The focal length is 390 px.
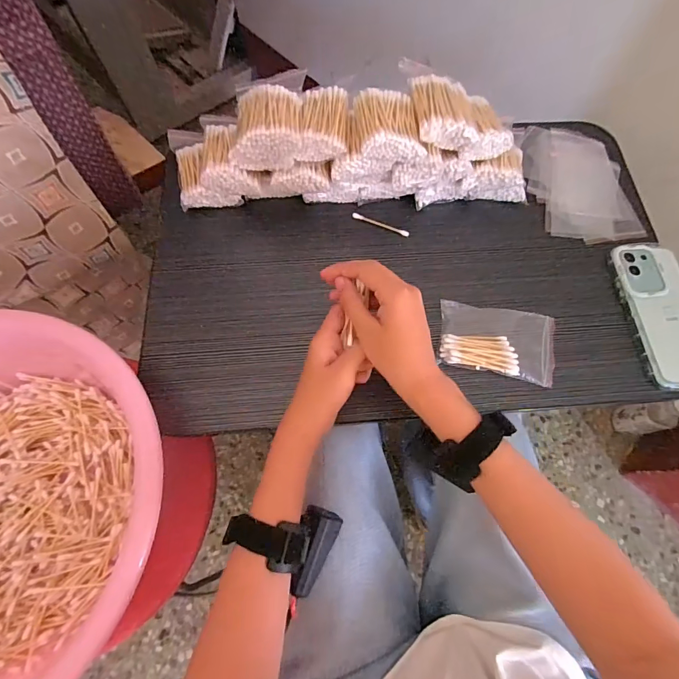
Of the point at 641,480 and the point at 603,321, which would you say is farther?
the point at 641,480

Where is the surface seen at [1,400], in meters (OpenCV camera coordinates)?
(-0.347, 0.065, 0.434)

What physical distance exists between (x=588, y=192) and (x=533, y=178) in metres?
0.068

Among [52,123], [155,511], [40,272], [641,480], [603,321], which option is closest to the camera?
[155,511]

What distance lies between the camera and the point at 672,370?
0.375m

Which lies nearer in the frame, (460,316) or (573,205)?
(460,316)

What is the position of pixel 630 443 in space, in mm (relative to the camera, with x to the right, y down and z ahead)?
(636, 225, 799)

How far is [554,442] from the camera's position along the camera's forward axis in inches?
33.14

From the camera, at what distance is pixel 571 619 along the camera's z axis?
251 mm

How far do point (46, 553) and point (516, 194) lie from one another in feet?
2.014

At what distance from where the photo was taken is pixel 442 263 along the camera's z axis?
17.76 inches

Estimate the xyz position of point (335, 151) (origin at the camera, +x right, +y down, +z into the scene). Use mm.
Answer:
(-1, -190, 404)

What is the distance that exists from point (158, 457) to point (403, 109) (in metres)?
0.398

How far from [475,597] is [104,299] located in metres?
0.696

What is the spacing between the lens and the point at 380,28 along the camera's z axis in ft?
3.221

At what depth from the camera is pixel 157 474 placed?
327 mm

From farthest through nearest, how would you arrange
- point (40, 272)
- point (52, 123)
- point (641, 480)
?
point (641, 480)
point (40, 272)
point (52, 123)

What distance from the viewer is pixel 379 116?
38.5cm

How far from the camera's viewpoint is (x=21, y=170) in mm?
454

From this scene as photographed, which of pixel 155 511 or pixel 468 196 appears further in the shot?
pixel 468 196

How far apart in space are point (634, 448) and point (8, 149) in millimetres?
1125

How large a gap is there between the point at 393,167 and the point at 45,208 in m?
0.408

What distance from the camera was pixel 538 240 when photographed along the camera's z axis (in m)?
0.451
